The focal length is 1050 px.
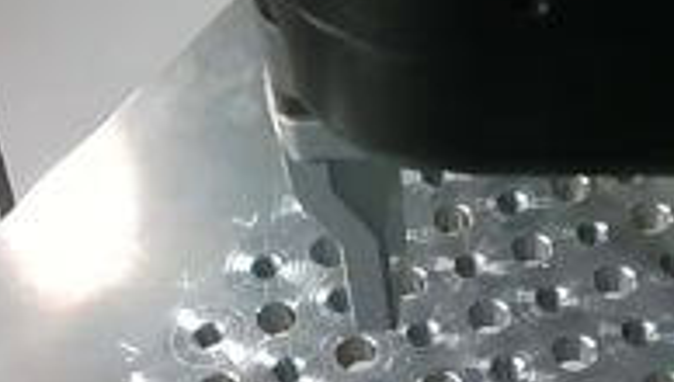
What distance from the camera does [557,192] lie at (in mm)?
237

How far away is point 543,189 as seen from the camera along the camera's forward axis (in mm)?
238

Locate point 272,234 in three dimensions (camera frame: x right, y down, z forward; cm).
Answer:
(-1.4, 1.0, 24.2)

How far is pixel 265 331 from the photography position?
225 mm

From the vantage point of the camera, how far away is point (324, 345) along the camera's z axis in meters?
0.220

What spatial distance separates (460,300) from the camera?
22.1cm

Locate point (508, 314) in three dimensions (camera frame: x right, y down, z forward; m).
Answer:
(0.036, 0.026, 0.217)

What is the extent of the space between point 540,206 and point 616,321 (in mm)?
35

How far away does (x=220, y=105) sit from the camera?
0.272 metres

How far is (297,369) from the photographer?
21.7cm

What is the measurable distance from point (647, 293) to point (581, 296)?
0.046 feet

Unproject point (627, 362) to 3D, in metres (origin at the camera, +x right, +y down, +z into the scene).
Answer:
(0.058, 0.034, 0.205)

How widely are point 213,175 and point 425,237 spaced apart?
0.055 meters

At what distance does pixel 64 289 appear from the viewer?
0.240 m

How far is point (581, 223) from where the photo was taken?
0.230 m
